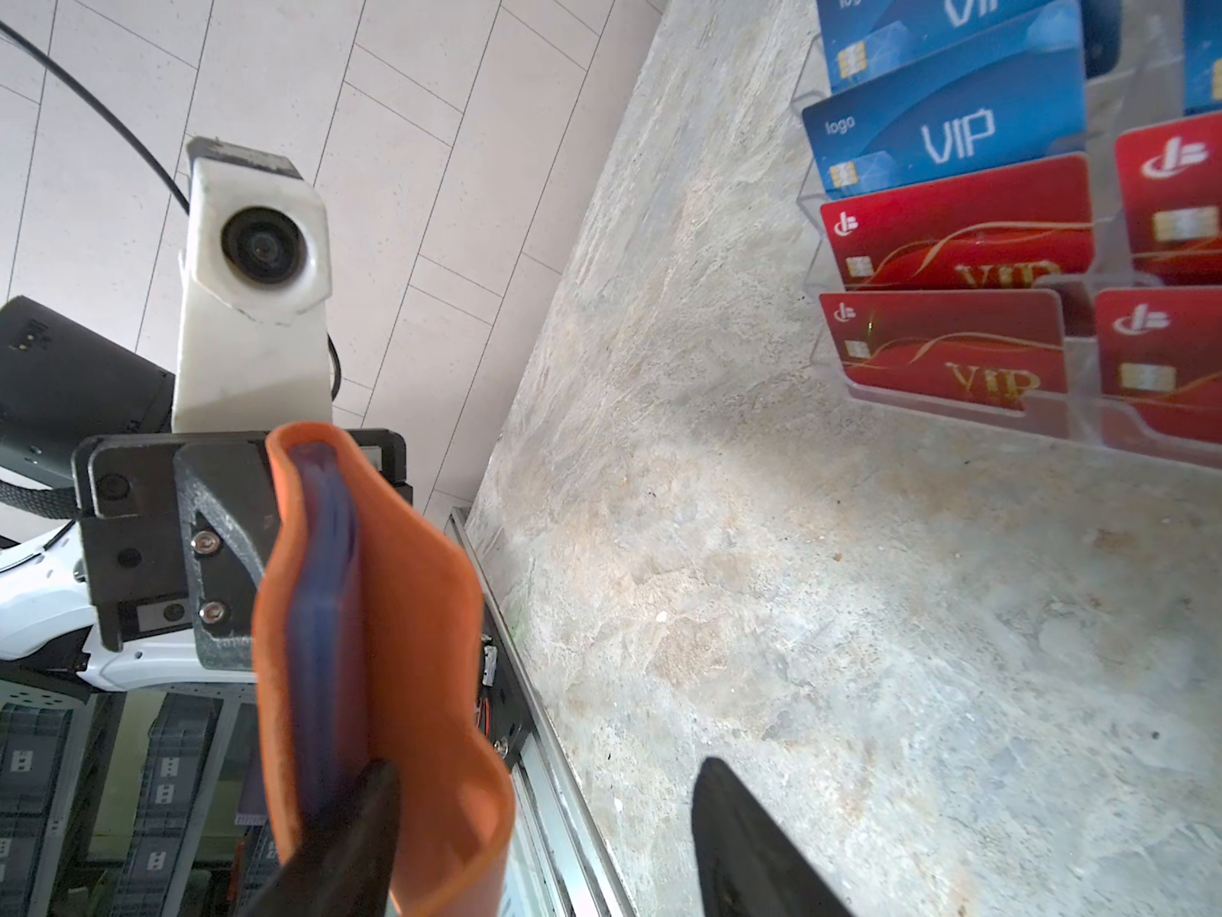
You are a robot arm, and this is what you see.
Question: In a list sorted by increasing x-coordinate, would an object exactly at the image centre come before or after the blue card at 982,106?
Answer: Before

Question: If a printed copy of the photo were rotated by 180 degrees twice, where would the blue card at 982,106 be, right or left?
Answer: Right

